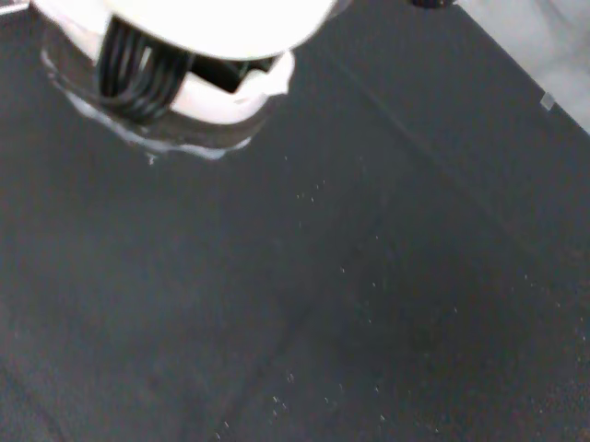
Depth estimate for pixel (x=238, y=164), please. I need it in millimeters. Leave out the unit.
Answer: 427
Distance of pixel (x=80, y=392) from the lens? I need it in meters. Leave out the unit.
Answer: 0.294
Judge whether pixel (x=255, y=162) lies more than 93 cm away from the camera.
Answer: no
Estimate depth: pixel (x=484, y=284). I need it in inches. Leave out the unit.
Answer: 19.8
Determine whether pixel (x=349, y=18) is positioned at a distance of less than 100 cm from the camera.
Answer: yes
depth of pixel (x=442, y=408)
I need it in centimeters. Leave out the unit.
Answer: 41.0
